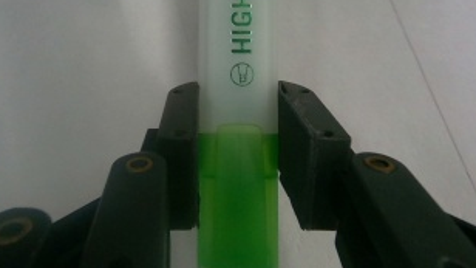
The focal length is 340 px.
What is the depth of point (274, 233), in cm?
8.1
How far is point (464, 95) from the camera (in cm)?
13.9
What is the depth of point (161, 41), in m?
0.145
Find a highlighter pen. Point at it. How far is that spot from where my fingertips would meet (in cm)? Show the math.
Where the fingertips would meet: at (234, 110), depth ≈ 11.2 cm
Highlighter pen: at (237, 234), depth ≈ 8.0 cm
Ahead = object depth - fingertip depth = 8.0 - 11.2 = -3.2 cm
Right of the fingertips ≈ -0.2 cm
Down from the fingertips ≈ 2.8 cm
Distance = √(ahead² + right² + down²) = √((-3.2)² + (-0.2)² + 2.8²) = 4.3 cm
